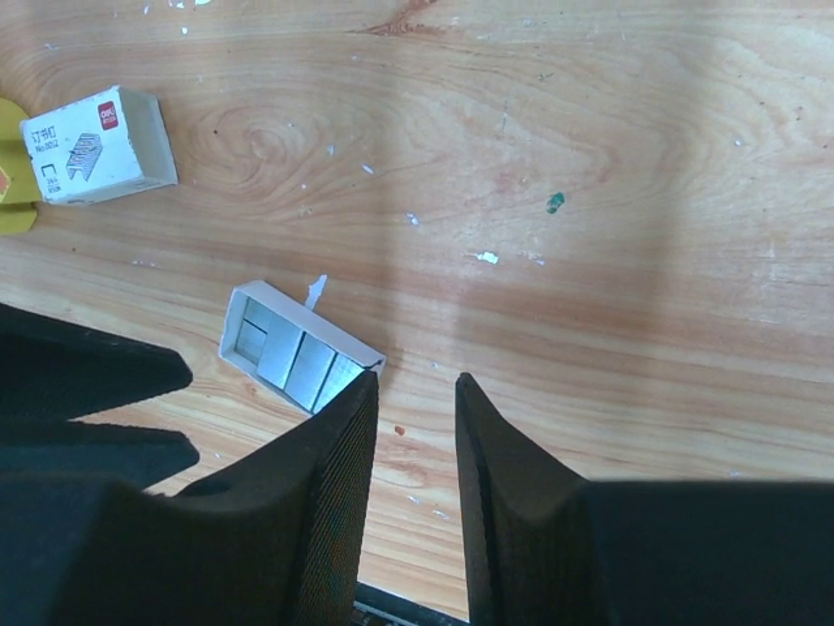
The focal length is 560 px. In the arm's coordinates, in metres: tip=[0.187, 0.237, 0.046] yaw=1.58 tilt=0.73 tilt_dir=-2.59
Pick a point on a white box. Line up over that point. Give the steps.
White box: pixel (95, 142)
Going straight down, the gripper lands at: (461, 348)
Error right in the image ≈ -0.130 m
Error up in the image ≈ 0.063 m
Image right, in the arm's axes = (cos(yaw), sin(yaw)) = (cos(1.58), sin(1.58)) = (-0.009, 1.000)
Image up, in the arm's axes = (-sin(yaw), cos(yaw)) = (-1.000, -0.009)
Move = error right × image right + error up × image up = -0.130 × (-0.009, 1.000) + 0.063 × (-1.000, -0.009) = (-0.062, -0.131) m
Target = tip + move = (0.187, 0.237) + (-0.062, -0.131) = (0.125, 0.106) m
Length of the move = √((-0.062)² + (-0.131)²) = 0.145 m
Already lined up (within 0.02 m)? 0.145 ≥ 0.02, so no
